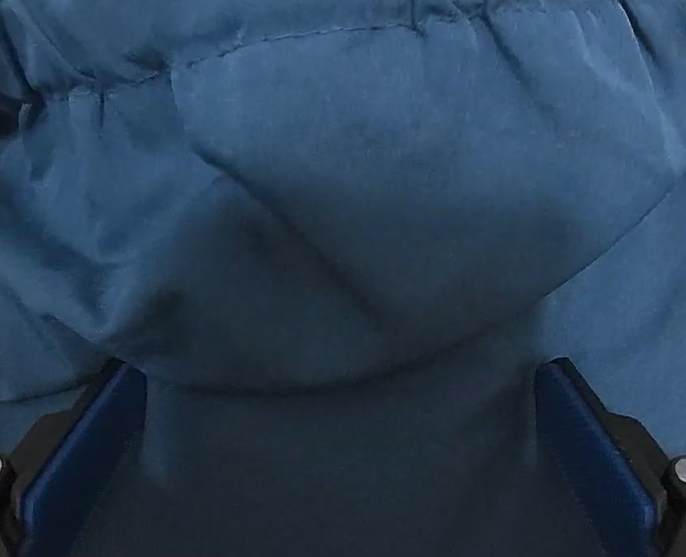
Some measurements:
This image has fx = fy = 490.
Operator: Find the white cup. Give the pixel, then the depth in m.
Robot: This image doesn't seem to have a white cup in it.
Operator: Let me know the depth of the surface at (x=319, y=14).
Robot: 0.094m from the camera.
